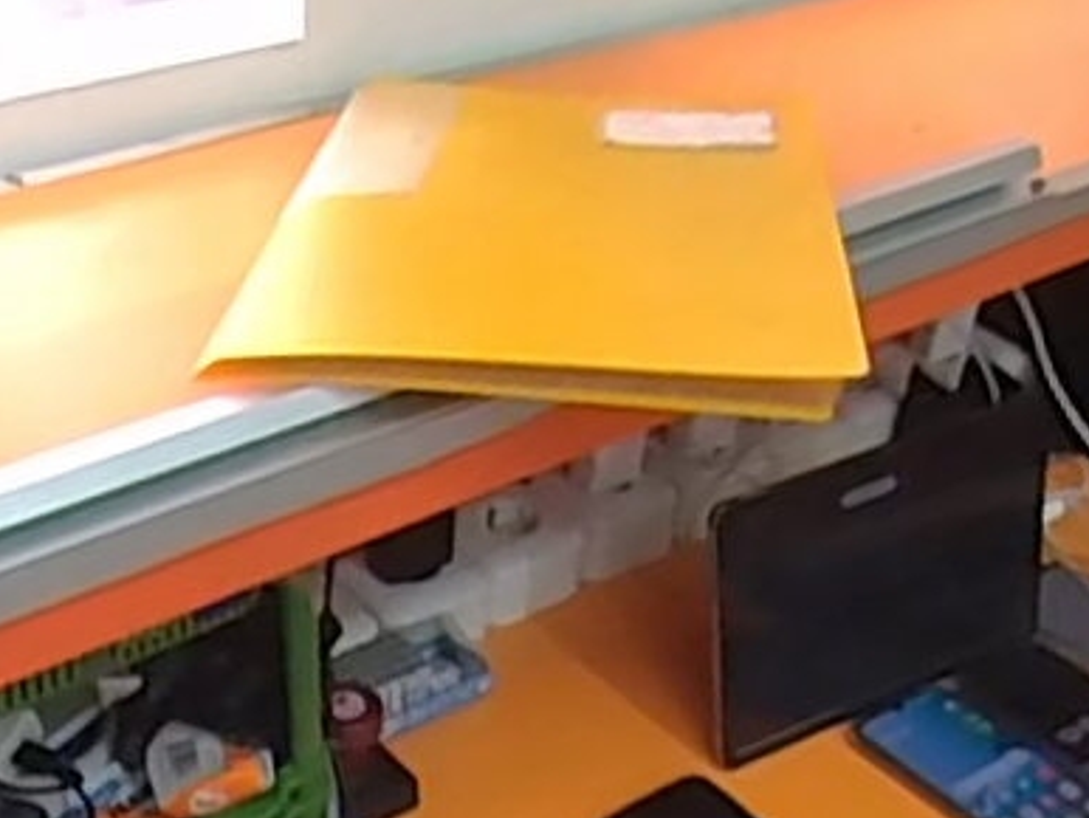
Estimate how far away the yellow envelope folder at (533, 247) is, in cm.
74.2
